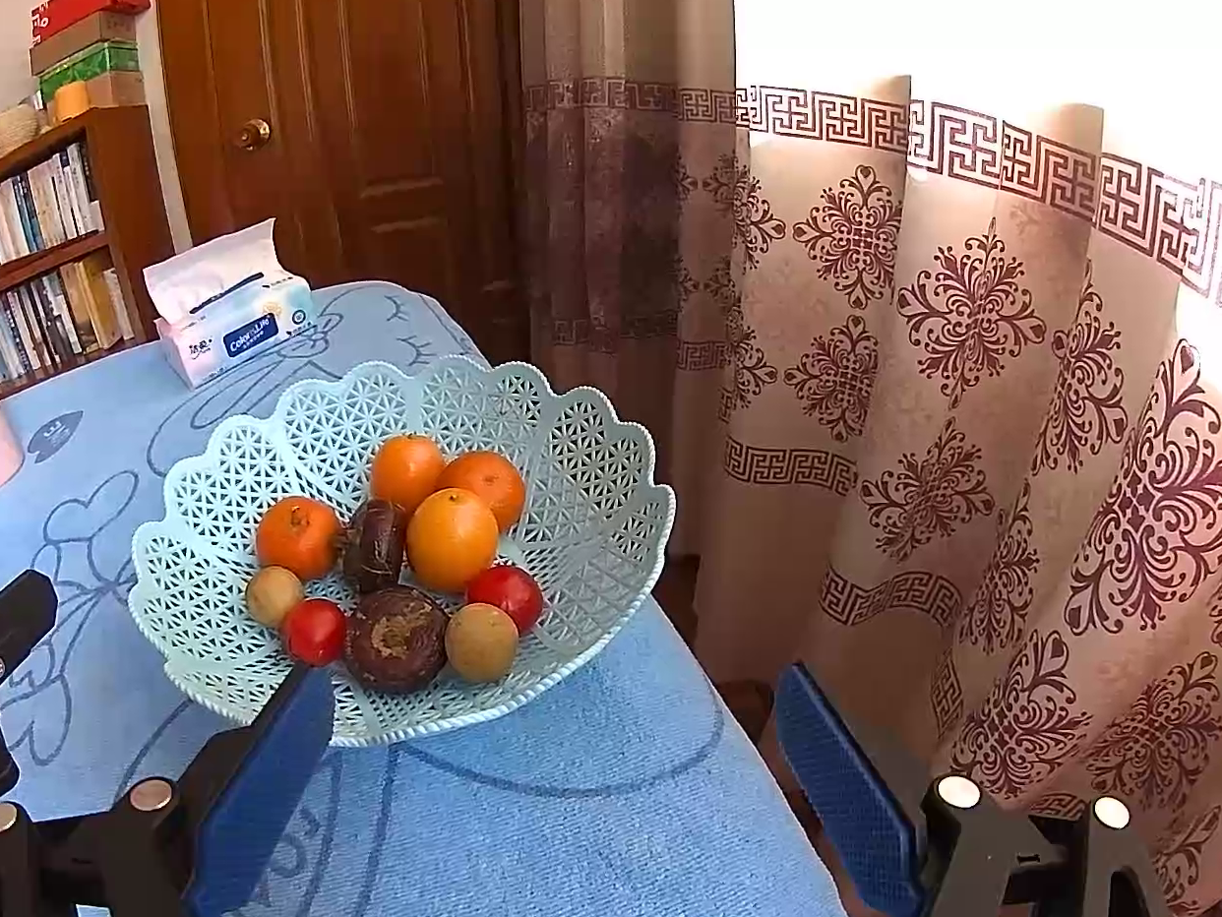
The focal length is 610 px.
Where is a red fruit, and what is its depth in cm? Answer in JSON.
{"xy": [504, 586], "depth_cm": 22.4}
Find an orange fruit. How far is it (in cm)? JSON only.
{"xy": [455, 523], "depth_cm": 22.6}
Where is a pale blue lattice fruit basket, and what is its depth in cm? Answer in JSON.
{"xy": [591, 532], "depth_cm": 25.4}
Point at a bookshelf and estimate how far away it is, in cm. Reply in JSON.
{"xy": [115, 138], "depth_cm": 79.6}
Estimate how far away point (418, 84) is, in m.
1.01
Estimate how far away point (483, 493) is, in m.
0.26
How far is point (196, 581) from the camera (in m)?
0.21
